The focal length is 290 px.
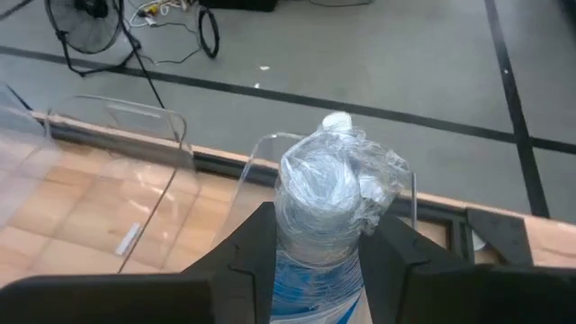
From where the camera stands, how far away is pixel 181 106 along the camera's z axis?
164.0cm

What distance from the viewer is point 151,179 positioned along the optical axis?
0.390 meters

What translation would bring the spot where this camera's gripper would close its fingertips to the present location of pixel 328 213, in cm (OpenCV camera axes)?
(0.1, -0.5, -2.9)

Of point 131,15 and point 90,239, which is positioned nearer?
point 90,239

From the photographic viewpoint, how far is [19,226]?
35.5 cm

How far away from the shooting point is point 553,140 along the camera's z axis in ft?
4.834

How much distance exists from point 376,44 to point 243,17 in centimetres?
99.1

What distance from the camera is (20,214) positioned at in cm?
36.3

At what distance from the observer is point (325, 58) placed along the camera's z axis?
73.43 inches

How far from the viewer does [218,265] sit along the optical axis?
0.060 metres

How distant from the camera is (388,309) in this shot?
71 mm

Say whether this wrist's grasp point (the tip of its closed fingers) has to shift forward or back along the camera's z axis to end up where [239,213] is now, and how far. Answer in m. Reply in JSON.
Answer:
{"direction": "forward", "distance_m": 0.251}

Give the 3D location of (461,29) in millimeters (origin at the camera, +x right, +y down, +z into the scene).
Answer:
(1237, -957, 2040)

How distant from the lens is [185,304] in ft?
0.117

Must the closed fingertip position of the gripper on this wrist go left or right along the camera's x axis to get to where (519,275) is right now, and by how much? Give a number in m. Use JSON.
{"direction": "right", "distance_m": 0.019}

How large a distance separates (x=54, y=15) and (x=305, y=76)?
1.380 metres

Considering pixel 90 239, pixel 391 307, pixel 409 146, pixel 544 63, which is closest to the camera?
pixel 391 307

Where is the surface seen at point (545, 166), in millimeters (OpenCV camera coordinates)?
(1246, 6, 1385)

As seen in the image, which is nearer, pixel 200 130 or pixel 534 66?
pixel 200 130

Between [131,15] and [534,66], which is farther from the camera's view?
[131,15]

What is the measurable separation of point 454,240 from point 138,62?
2.078m

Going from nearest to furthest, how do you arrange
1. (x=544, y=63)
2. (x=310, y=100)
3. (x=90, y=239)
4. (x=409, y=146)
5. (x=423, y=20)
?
(x=90, y=239) → (x=409, y=146) → (x=310, y=100) → (x=544, y=63) → (x=423, y=20)

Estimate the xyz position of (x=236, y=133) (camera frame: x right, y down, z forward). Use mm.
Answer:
(-258, -161, 1516)

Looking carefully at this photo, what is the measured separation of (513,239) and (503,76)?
1.913 m

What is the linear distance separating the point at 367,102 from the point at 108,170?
4.822ft

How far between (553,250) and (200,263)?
422 millimetres

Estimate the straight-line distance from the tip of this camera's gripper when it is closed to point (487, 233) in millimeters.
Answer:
299
